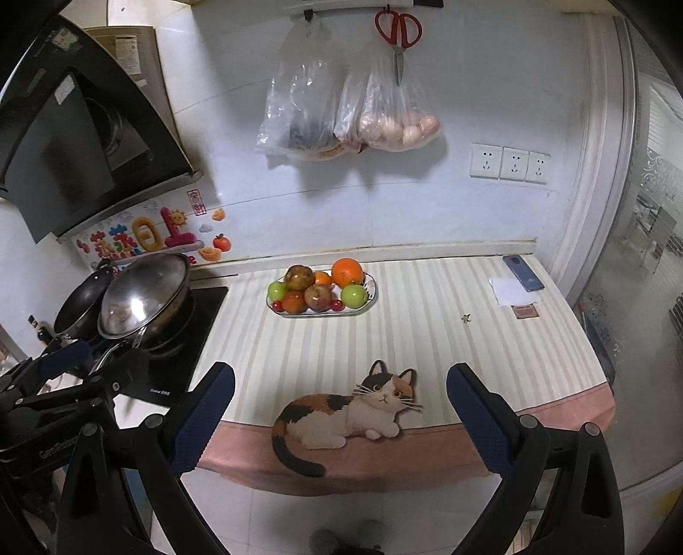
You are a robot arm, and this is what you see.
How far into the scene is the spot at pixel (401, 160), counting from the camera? 56.4 centimeters
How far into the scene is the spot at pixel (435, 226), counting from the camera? 69.0 centimeters
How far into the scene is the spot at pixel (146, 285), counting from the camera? 52.6 centimeters
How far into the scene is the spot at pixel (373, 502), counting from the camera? 85.8 centimeters
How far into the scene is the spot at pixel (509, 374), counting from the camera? 44.8 centimeters
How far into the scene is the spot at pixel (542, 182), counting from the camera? 54.2 centimeters
